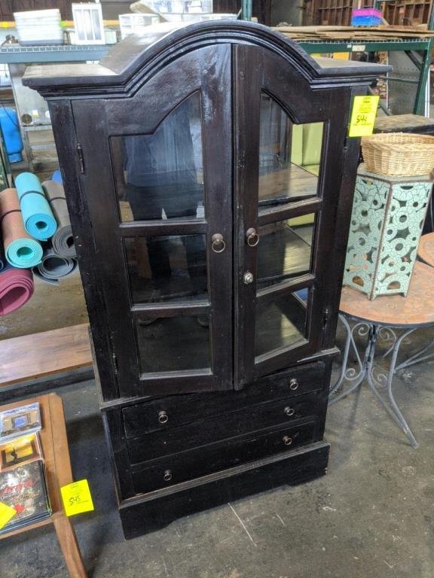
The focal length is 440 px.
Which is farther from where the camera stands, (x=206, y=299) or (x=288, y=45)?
(x=206, y=299)

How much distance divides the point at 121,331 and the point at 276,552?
0.98m

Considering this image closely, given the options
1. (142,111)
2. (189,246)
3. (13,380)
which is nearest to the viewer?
(142,111)

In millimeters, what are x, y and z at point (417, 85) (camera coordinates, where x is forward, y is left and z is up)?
(3070, -1411, 1438)

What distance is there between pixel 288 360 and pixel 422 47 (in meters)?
2.19

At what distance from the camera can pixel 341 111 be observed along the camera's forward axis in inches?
45.8

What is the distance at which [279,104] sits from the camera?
3.55 feet

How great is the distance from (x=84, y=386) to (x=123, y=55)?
1743 millimetres

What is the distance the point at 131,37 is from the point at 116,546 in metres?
1.71

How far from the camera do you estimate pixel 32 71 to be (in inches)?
47.8

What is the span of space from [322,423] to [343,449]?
31 centimetres

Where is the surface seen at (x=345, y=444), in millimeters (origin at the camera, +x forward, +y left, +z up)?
(1945, -574, -695)

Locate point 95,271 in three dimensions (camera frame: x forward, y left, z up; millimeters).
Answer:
(1164, 325, 47)

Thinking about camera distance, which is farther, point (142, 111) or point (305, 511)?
point (305, 511)

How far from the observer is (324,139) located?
3.91ft

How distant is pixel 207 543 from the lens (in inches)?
61.6

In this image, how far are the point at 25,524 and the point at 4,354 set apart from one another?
0.94 metres

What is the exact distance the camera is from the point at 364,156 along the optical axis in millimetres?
1650

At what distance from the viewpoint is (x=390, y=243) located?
5.53 feet

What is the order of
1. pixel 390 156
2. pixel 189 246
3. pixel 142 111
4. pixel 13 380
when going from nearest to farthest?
pixel 142 111
pixel 189 246
pixel 390 156
pixel 13 380

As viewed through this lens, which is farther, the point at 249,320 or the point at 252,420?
the point at 252,420

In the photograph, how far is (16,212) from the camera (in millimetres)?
1695

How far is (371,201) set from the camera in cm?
166
